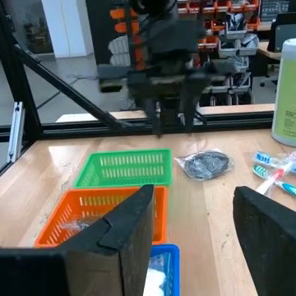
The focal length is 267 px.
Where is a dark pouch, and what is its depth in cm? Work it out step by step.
Pixel: (206, 165)
Endpoints: (184, 171), (229, 159)
Size in the image = √((229 - 184)² + (171 - 159)²) = 47 px
Actual size ≈ 9.5 cm
Depth = focal length · actual size / size in the image = 267 · 9.5 / 47 = 54.0 cm
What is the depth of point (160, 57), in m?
0.315
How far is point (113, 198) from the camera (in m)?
0.391
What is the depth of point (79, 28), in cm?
497.7
